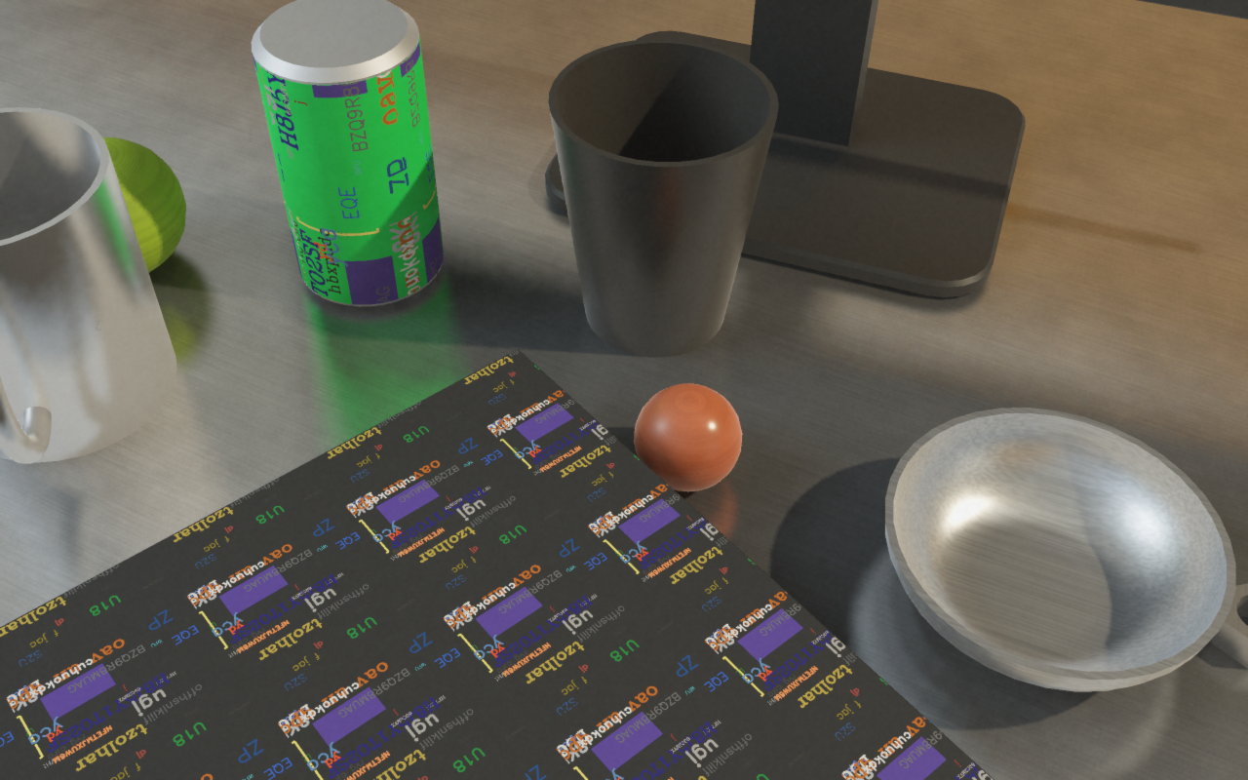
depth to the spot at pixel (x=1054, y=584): 18.5 inches.
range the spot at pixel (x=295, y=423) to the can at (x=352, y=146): 4.5 inches.
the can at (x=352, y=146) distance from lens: 20.1 inches.
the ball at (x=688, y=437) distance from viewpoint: 18.7 inches.
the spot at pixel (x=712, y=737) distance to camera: 15.0 inches.
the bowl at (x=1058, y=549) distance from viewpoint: 18.9 inches.
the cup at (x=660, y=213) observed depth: 19.2 inches.
